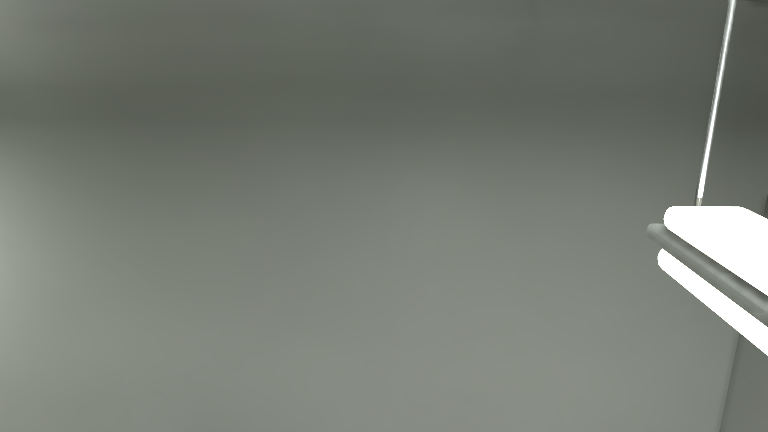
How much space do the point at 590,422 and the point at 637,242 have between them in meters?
0.66

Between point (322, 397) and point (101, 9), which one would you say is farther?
point (322, 397)

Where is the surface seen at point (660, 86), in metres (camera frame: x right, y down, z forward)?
(0.800, -0.375, 1.759)

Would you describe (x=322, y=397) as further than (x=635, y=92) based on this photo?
Yes

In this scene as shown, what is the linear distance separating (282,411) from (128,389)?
51.4cm

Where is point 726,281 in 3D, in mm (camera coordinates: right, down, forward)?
(299, 57, 530)

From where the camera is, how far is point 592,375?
203.2 cm

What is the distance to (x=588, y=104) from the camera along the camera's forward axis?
1.77 m

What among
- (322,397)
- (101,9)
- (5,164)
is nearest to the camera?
(101,9)

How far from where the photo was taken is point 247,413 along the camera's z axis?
205.3 cm

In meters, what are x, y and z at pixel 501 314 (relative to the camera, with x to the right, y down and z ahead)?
(0.379, 0.318, 1.962)

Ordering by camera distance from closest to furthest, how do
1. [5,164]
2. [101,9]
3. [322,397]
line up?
[101,9], [5,164], [322,397]

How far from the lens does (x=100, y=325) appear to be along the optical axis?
195.0 cm

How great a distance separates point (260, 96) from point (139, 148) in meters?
0.39

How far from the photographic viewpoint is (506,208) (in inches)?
73.17

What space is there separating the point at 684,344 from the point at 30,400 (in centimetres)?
217.7

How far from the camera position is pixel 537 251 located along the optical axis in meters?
1.90

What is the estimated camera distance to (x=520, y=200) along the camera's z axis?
1852mm

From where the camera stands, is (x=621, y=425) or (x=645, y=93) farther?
(x=621, y=425)

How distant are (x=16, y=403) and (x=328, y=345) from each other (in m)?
1.06

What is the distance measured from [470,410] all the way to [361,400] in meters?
0.37

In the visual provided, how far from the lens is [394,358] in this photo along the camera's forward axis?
2.00m

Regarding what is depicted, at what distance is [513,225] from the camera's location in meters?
1.88
